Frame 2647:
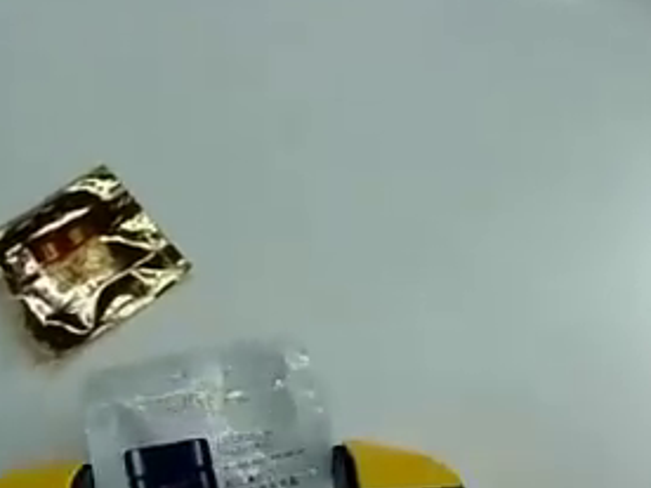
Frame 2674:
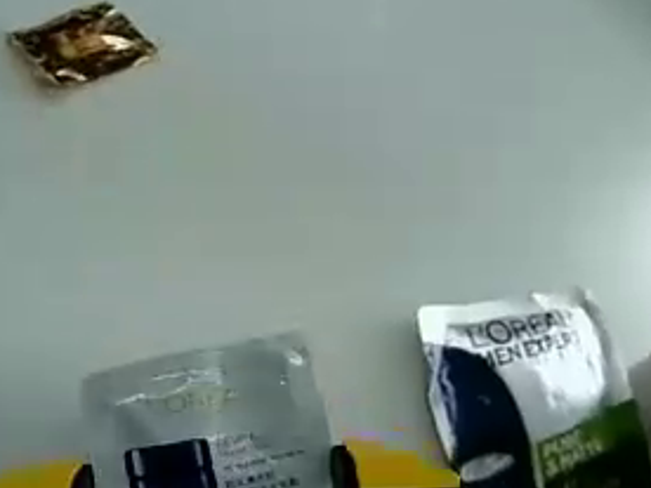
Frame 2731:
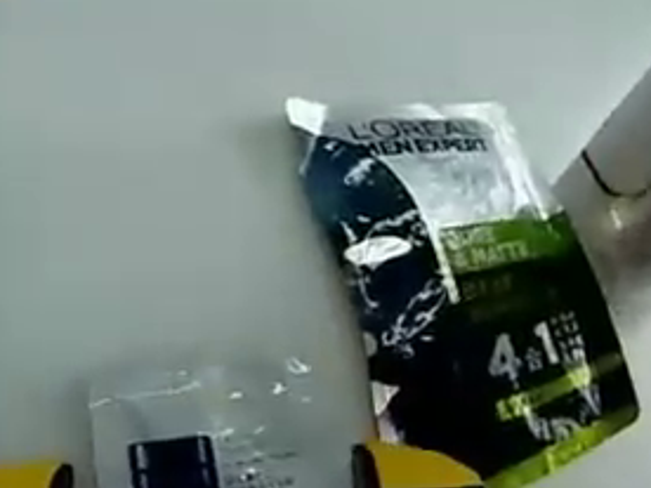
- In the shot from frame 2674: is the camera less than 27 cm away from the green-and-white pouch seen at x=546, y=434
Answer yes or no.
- Yes.
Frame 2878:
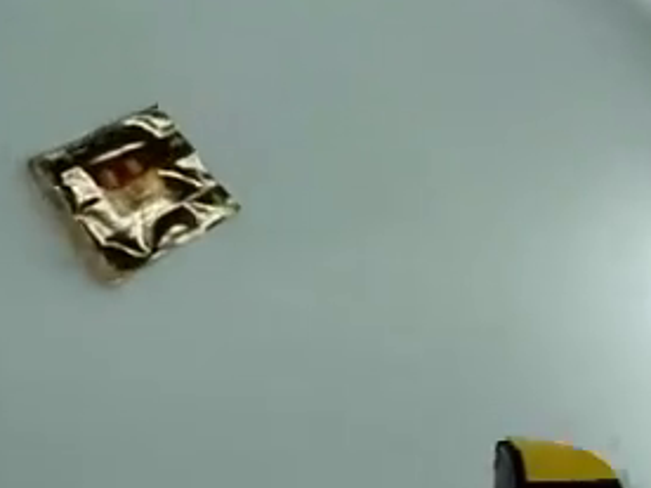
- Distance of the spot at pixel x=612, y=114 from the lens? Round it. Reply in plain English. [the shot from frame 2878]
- The z-distance from the camera to the spot at pixel x=612, y=114 is 39 cm.
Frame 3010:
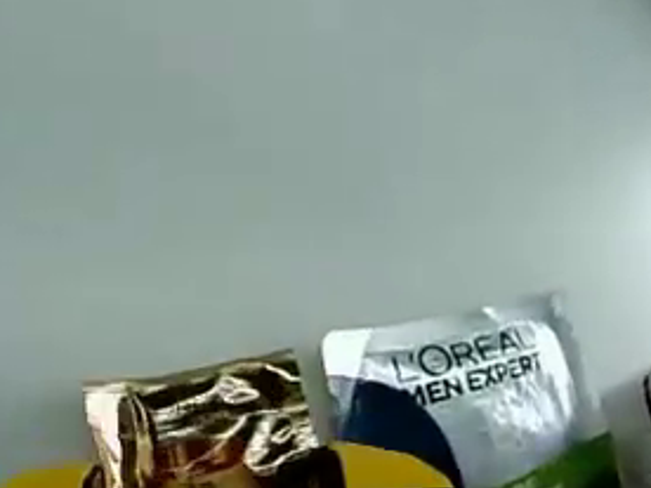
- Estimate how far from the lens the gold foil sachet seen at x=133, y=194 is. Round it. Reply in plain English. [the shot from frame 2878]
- The image puts the gold foil sachet seen at x=133, y=194 at a depth of 18 cm.
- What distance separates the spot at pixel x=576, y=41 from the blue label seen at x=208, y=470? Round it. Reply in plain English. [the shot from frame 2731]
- The estimated distance from the blue label seen at x=208, y=470 to the spot at pixel x=576, y=41 is 36 cm.
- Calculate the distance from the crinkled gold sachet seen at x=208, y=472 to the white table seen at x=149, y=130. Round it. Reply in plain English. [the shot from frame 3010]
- Straight-line distance, the crinkled gold sachet seen at x=208, y=472 to the white table seen at x=149, y=130: 13 cm.
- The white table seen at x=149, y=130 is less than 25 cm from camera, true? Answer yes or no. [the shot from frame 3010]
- Yes.
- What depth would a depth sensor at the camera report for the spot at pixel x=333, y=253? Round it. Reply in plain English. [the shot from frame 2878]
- The spot at pixel x=333, y=253 lies at roughly 21 cm from the camera.
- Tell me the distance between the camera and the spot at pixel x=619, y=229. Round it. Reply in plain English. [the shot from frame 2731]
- Seen from the camera, the spot at pixel x=619, y=229 lies at a depth of 19 cm.
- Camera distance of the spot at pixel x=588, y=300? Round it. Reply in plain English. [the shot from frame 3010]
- The estimated depth of the spot at pixel x=588, y=300 from the camera is 21 cm.
